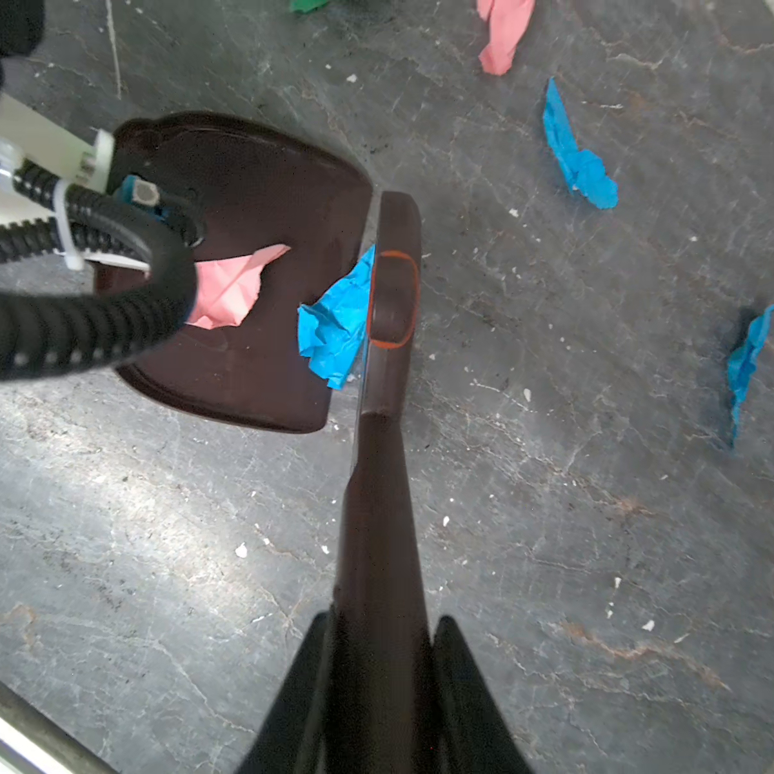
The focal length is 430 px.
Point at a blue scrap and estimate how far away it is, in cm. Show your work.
Position in the image: (589, 181)
Edges: (545, 106), (607, 208)
Size in the image = sqrt((607 - 545)^2 + (208 - 106)^2) = 119 px
True size ≈ 8.1 cm
Distance from the camera = focal length * true size / size in the image = 430 * 8.1 / 119 = 29.3 cm
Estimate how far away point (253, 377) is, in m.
0.28
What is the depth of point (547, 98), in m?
0.31
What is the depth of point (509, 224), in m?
0.31
